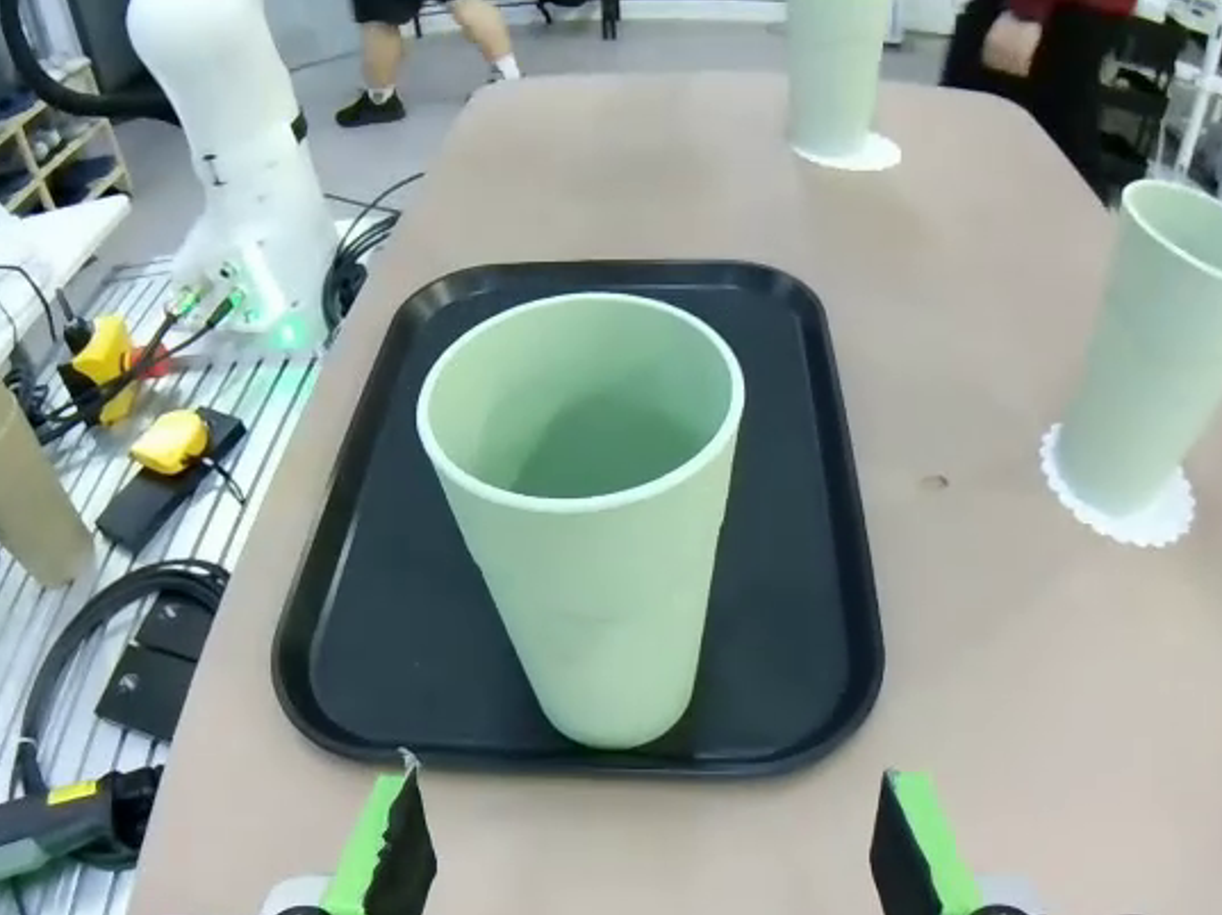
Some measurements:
### If the camera were focused on the tray cup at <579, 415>, would switching to the cardboard tube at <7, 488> mean focusing nearer?
no

### In a depth map from this camera where larger values mean farther, would the tray cup have a smaller value than the cardboard tube?
yes

### If one were laid flat on top of the other, which could completely hide the other from above, the cardboard tube or the black tray at <392, 649>?
the black tray

### Is it a mistake to try to cover the black tray at <392, 649> with a cloth cut exactly to the outline of the cardboard tube?
yes

### Measuring each object's horizontal distance from the right edge of the image, which is closer, the tray cup or the cardboard tube?
the tray cup

### Once the picture is given a quarter turn to the right, is the cardboard tube positioned lower or higher than the tray cup?
higher

